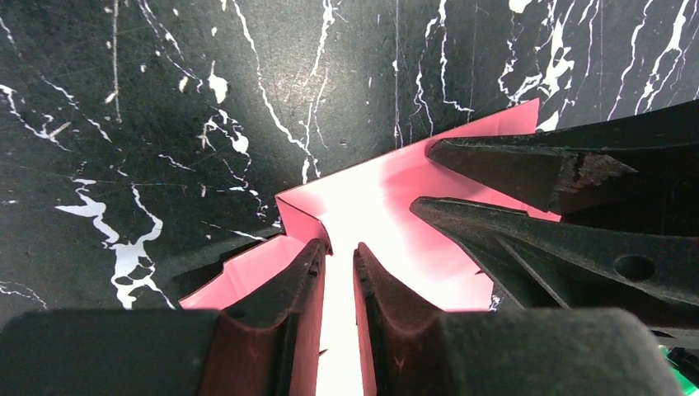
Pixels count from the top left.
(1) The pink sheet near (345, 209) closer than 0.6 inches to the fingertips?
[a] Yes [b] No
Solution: b
